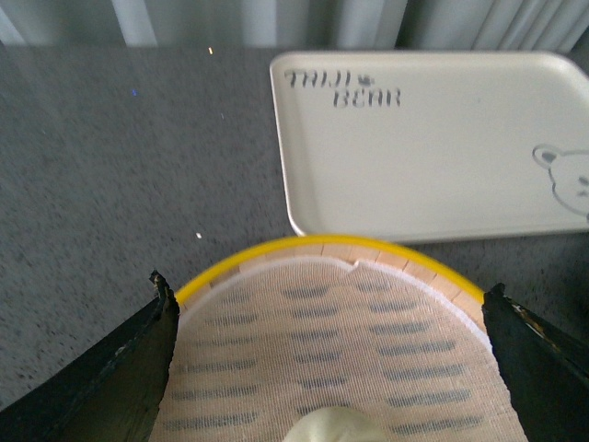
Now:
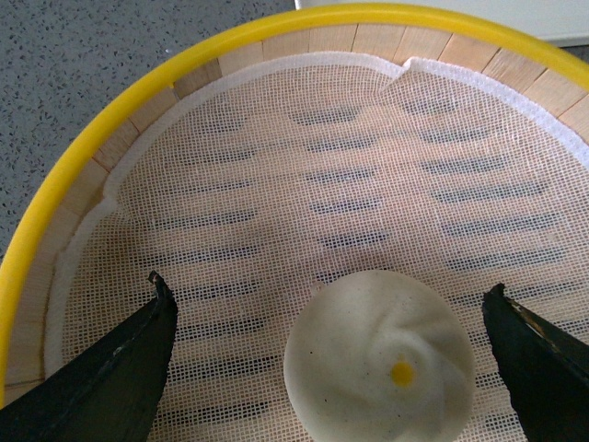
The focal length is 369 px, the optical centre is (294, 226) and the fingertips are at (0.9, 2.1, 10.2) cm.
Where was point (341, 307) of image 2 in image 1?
[310, 433]
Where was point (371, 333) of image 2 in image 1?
out of view
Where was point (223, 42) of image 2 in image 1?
[242, 256]
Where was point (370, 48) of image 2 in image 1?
[332, 254]
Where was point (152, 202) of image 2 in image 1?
[187, 352]
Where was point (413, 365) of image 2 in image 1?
out of view
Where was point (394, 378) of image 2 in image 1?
out of view
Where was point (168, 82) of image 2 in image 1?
[207, 280]
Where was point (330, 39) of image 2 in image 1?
[307, 250]
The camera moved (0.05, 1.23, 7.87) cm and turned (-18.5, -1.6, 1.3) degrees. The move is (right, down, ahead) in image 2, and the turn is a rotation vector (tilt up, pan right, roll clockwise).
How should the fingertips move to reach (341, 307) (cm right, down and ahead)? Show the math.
Match in image 1: (310, 433)
Lens distortion: small
Corrected for the turn = (310, 433) rotated by (18.5, 1.6, -1.3) degrees = (321, 296)
Disparity in x = 321 - 341 = -20 px
Pixels from centre = 321 - 294 = 27 px
Depth = (focal length · move right - pixels from centre · move ahead) / disparity = (369 · 0.05 - 27 · 7.87) / (-20) = (18.45 - 212.49) / (-20) = -194.04 / (-20) = 9.7 cm
Right of the camera = (x - centre x) · depth / focal length = (341 - 294) · 9.7 / 369 = 1.2 cm
Down from the camera = (y - centre y) · depth / focal length = (307 - 226) · 9.7 / 369 = 2.1 cm
From the fingertips = (right, down, depth) - fingertips = (1.2, 2.1, 9.7) - (0.9, 2.1, 10.2) = (0.3, 0.0, -0.5) cm
Between the fingers? yes
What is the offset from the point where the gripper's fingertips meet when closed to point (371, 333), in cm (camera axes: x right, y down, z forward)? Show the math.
Match in image 1: out of view, so can't triangulate
Estimated depth ≈ 9.7 cm
Right of the camera = (x - centre x) · depth / focal length = (371 - 294) · 9.7 / 369 = 2.0 cm
Down from the camera = (y - centre y) · depth / focal length = (333 - 226) · 9.7 / 369 = 2.8 cm
From the fingertips = (right, down, depth) - fingertips = (2.0, 2.8, 9.7) - (0.9, 2.1, 10.2) = (1.1, 0.7, -0.5) cm
Between the fingers? yes
